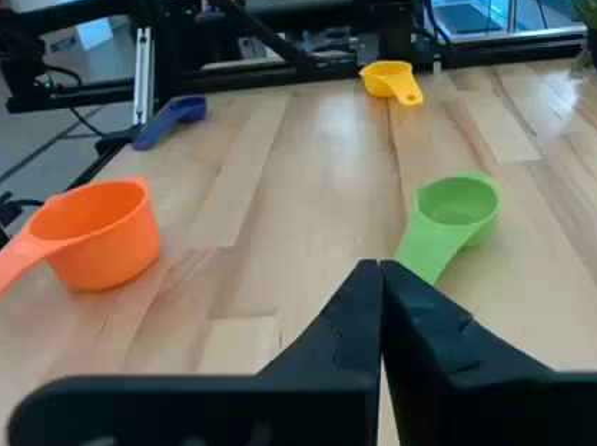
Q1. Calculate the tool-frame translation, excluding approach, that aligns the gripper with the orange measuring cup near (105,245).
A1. left 6.8 inches, then down 3.5 inches

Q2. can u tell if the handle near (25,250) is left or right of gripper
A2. left

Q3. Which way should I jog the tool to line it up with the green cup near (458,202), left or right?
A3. right

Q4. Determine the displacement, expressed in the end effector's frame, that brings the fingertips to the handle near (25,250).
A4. left 8.5 inches, then down 3.3 inches, then forward 6.9 inches

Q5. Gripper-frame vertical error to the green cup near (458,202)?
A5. down 2.7 inches

